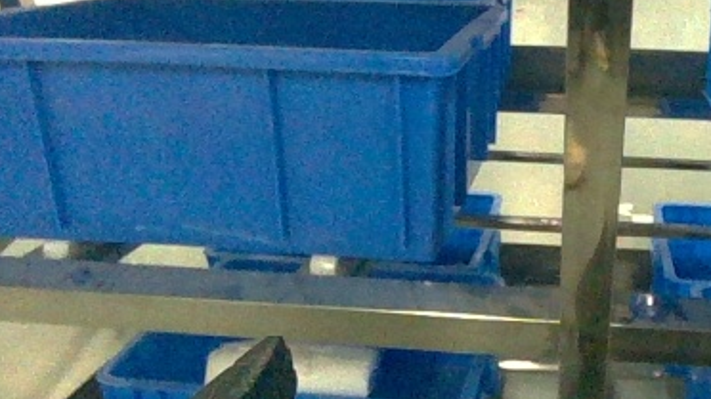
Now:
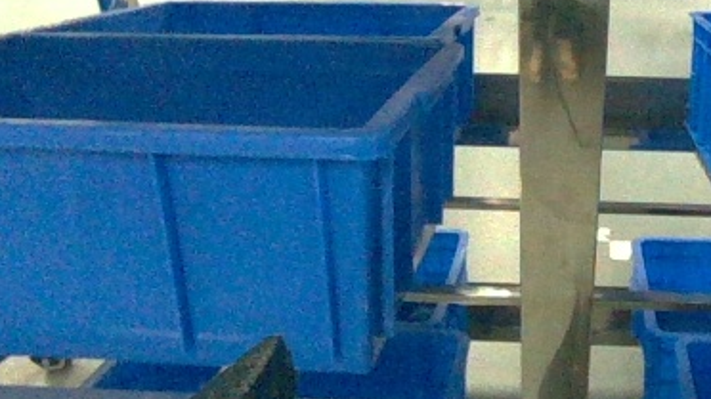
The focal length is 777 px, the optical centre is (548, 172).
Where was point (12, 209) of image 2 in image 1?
[148, 117]
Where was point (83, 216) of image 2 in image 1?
[204, 124]
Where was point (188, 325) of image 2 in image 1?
[285, 216]
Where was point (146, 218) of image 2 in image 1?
[256, 125]
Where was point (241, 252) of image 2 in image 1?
[331, 156]
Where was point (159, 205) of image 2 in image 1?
[268, 113]
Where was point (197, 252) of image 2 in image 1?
[295, 155]
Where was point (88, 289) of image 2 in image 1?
[205, 186]
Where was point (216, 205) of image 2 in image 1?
[313, 115]
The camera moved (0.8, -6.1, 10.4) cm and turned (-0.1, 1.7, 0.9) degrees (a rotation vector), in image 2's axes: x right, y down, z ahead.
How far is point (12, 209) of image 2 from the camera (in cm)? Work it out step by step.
Match in image 1: (148, 117)
Lens distortion: small
Without the rotation = (148, 117) rotated by (0.1, -1.7, -0.9) degrees = (117, 121)
Parallax in x = 117 - 12 = 105 px
Pixels from centre = 117 - 548 = -431 px
Depth = (focal length · move right - pixels from centre · move ahead) / parallax = (777 · 0.8 - (-431) · 10.4) / 105 = (621.6 - (-4482.4)) / 105 = 5104 / 105 = 48.6 cm
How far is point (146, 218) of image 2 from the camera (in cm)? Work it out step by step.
Match in image 1: (256, 125)
Lens distortion: small
Without the rotation = (256, 125) rotated by (0.1, -1.7, -0.9) degrees = (229, 128)
Parallax in y = 128 - 218 = -90 px
Pixels from centre = 128 - 172 = -44 px
Depth = (focal length · move down - pixels from centre · move ahead) / parallax = (777 · (-6.1) - (-44) · 10.4) / (-90) = (-4739.7 - (-457.6)) / (-90) = -4282.1 / (-90) = 47.6 cm
